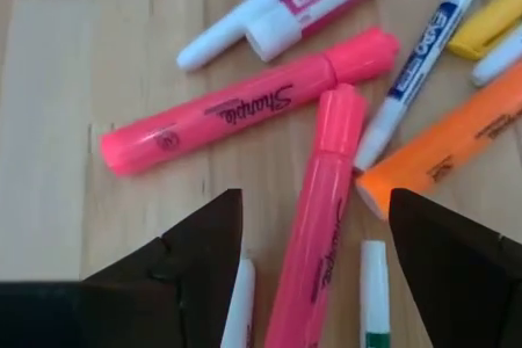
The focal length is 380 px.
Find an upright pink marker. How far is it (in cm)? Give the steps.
Position in the image: (317, 219)
Edge pixels: (298, 213), (339, 223)
Size in pixels = √((339 - 298)² + (223 - 213)²) = 42 px
Actual size ≈ 1.5 cm
Depth = focal length · actual size / size in pixels = 380 · 1.5 / 42 = 13.6 cm
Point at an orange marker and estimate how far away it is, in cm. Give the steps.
Position in the image: (493, 104)
Edge pixels: (482, 89), (508, 125)
Size in pixels = √((508 - 482)² + (125 - 89)²) = 44 px
Actual size ≈ 1.6 cm
Depth = focal length · actual size / size in pixels = 380 · 1.6 / 44 = 13.8 cm
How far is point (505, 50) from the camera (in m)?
0.147
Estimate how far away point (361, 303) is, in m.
0.133
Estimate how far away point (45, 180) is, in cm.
15.9
